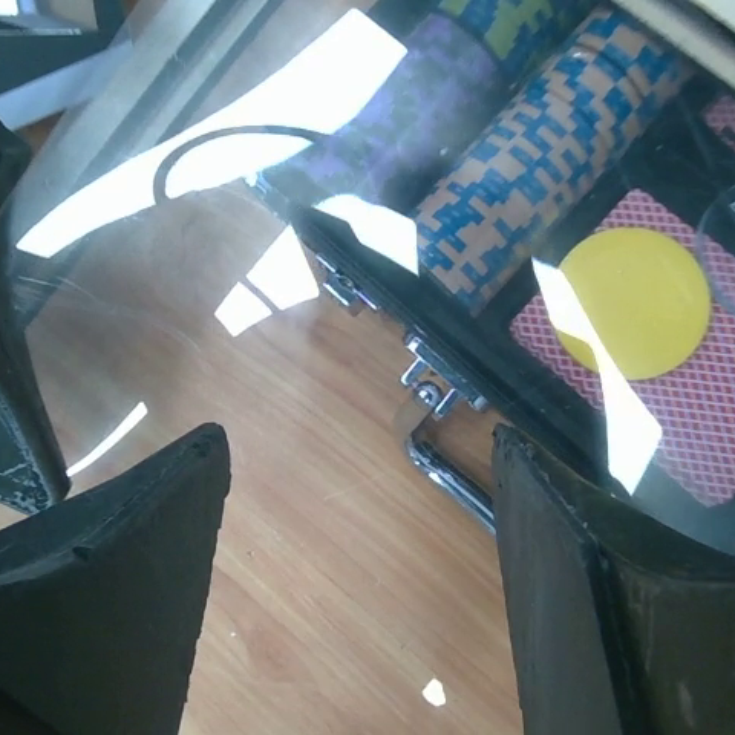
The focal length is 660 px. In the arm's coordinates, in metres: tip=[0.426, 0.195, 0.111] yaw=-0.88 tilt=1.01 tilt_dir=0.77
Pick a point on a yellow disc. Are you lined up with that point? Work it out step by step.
Yellow disc: at (634, 274)
Spot straight below the gripper: (395, 445)
Error right in the picture ≈ 0.080 m
Error up in the picture ≈ 0.053 m
Picture right, in the arm's axes = (cos(yaw), sin(yaw)) = (cos(-0.88), sin(-0.88)) = (0.637, -0.771)
Picture up, in the arm's axes = (-sin(yaw), cos(yaw)) = (0.771, 0.637)
Move = error right × picture right + error up × picture up = 0.080 × (0.637, -0.771) + 0.053 × (0.771, 0.637) = (0.092, -0.028) m
New position = tip + move = (0.426, 0.195) + (0.092, -0.028) = (0.518, 0.167) m
Distance to move = √(0.092² + (-0.028)²) = 0.096 m
Lined up (within 0.02 m)? 0.096 ≥ 0.02, so no
